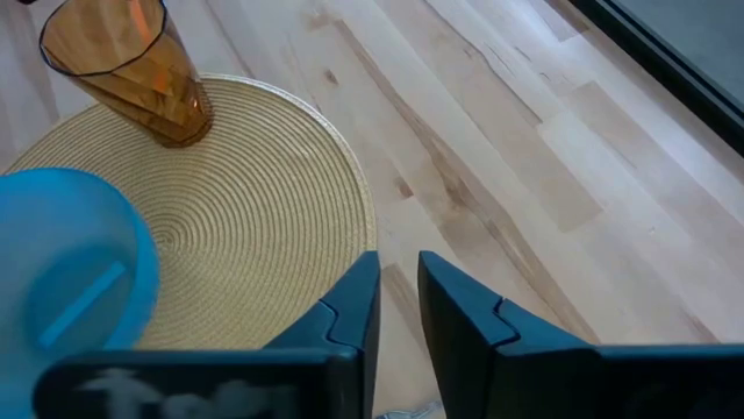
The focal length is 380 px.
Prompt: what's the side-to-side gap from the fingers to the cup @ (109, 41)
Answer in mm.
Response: Measured left/right from the fingertips, the cup @ (109, 41) sits 210 millimetres left.

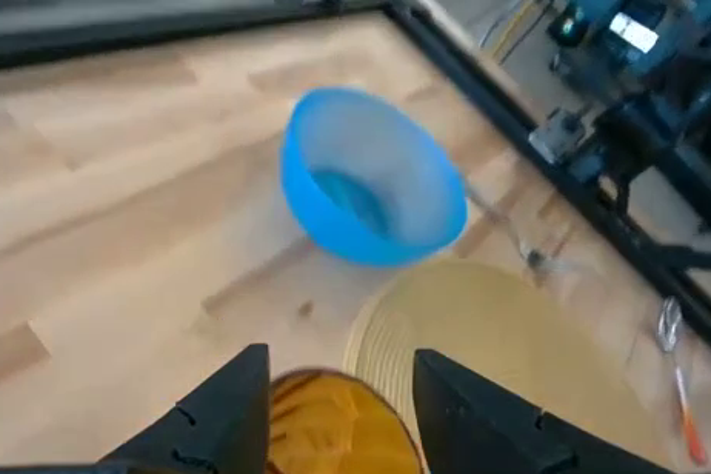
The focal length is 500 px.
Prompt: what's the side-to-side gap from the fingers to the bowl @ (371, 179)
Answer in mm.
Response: Measured left/right from the fingertips, the bowl @ (371, 179) sits 55 millimetres right.

